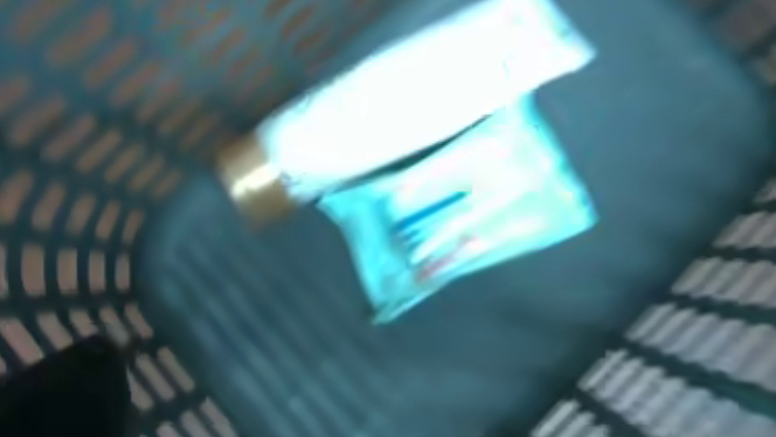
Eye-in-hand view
Input: If the wrist turned the camera toward the white tube, would it be turning right or left?
Output: right
Input: Splitting the image down the middle, would the left piece hold more or less of the white tube than the right piece?
Output: less
